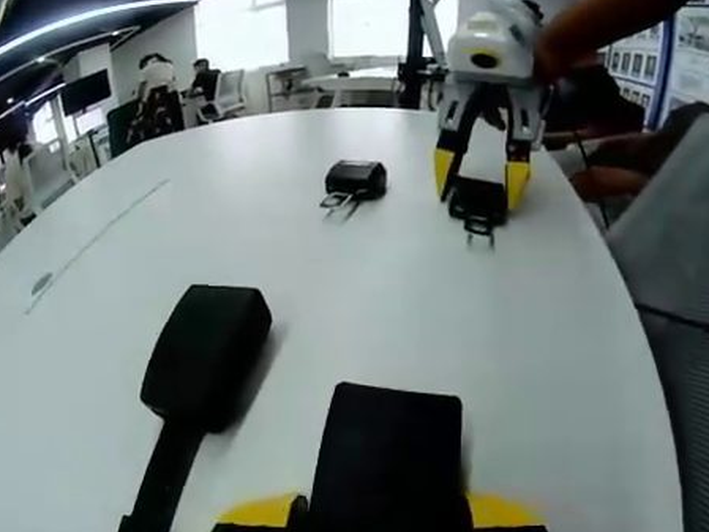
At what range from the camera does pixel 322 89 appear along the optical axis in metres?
1.970

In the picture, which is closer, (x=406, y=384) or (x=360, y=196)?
(x=406, y=384)

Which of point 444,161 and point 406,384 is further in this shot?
point 444,161

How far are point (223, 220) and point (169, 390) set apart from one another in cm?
20.2

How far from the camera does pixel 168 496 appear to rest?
10.1 centimetres

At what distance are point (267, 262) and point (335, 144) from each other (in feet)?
0.951

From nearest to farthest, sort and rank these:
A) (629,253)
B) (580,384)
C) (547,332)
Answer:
1. (580,384)
2. (547,332)
3. (629,253)

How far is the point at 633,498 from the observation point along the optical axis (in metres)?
0.080

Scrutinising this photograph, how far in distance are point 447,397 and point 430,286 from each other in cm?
10.0

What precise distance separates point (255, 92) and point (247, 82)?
0.199 metres

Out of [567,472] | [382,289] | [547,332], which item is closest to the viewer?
[567,472]

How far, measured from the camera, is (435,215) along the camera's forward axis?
0.888 feet

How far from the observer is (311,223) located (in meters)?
0.272

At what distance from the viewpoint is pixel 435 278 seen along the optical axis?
20.4 cm

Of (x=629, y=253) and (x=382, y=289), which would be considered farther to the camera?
(x=629, y=253)

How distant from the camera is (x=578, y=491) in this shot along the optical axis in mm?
90

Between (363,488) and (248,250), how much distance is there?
0.201 m

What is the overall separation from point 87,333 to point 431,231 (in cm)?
27.7

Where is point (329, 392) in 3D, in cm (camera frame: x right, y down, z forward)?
(-1.2, 5.7, 14.4)

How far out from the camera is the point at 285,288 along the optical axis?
20.7 cm

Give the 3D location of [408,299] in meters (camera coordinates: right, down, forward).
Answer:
(0.031, 0.019, 0.190)

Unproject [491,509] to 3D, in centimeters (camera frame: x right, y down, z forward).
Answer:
(4.1, 7.0, 7.3)

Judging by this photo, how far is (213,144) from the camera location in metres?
0.589
